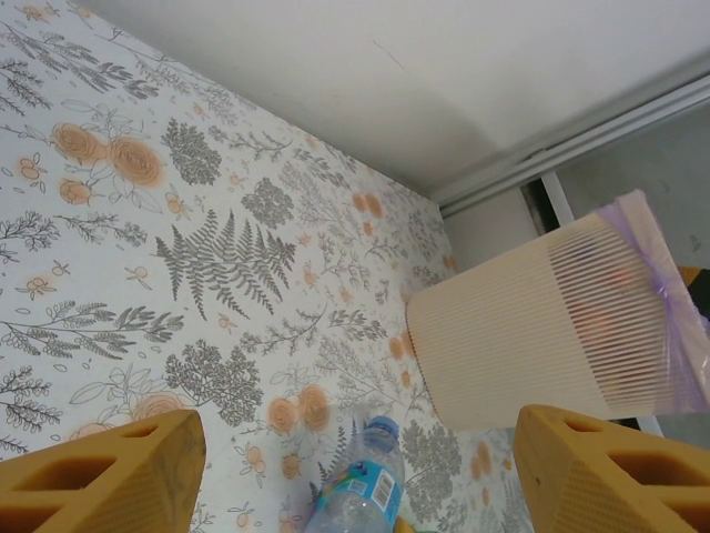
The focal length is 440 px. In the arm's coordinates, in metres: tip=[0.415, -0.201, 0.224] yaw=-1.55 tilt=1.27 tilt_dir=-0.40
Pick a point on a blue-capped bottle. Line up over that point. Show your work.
Blue-capped bottle: pixel (361, 493)
Where the gripper would land: (1, 512)
Gap right in the image ≈ 0.191 m
Gap up in the image ≈ 0.022 m
Image right, in the arm's axes = (cos(yaw), sin(yaw)) = (cos(-1.55), sin(-1.55)) = (0.021, -1.000)
Image up, in the arm's axes = (-sin(yaw), cos(yaw)) = (1.000, 0.021)
Move = gap right × image right + gap up × image up = 0.191 × (0.021, -1.000) + 0.022 × (1.000, 0.021) = (0.026, -0.191) m
Goal = tip + move = (0.415, -0.201) + (0.026, -0.191) = (0.441, -0.392) m
Length of the move = √(0.026² + (-0.191)²) = 0.193 m
Lined up to begin with (within 0.02 m)? 0.193 ≥ 0.02, so no
